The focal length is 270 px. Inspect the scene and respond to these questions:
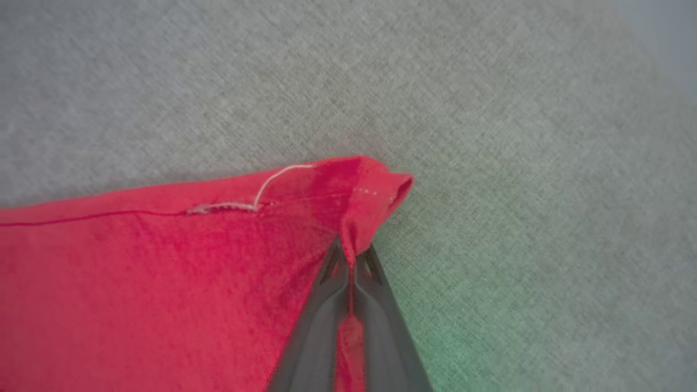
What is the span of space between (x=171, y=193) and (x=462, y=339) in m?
0.119

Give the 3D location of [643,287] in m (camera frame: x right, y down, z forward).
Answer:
(0.127, 0.040, 0.108)

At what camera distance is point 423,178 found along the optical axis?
9.7 centimetres

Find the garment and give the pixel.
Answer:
(375, 190)

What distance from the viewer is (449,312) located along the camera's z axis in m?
0.101

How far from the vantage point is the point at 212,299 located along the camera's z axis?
0.303 feet

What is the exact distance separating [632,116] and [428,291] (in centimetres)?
11.1

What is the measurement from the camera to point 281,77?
0.297 ft

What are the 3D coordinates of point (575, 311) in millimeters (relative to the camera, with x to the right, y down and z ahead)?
(92, 47, 105)

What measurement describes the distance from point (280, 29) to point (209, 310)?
3.93 inches

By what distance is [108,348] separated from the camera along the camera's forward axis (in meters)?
0.093

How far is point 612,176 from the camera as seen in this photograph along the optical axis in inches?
4.12

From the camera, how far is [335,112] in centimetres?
9.3

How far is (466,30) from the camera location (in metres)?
0.096

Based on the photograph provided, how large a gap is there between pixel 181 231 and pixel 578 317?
155 millimetres
